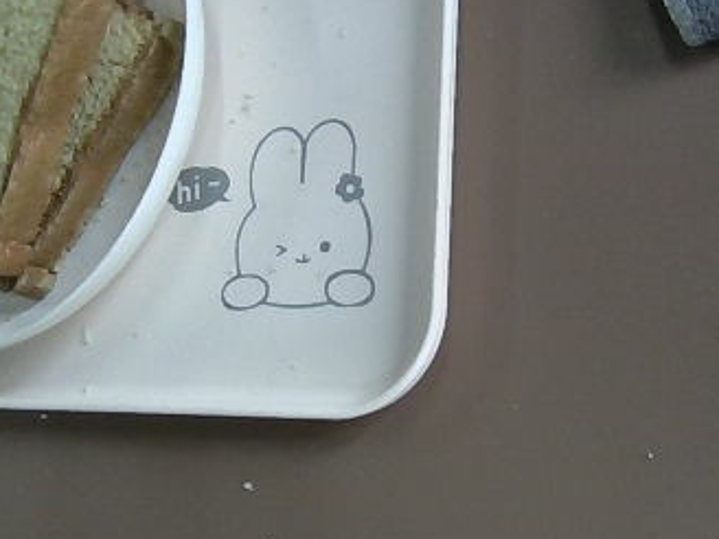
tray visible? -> yes
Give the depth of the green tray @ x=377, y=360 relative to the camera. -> There isn't a green tray in this view.
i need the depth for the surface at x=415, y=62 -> Roughly 13.0 inches.
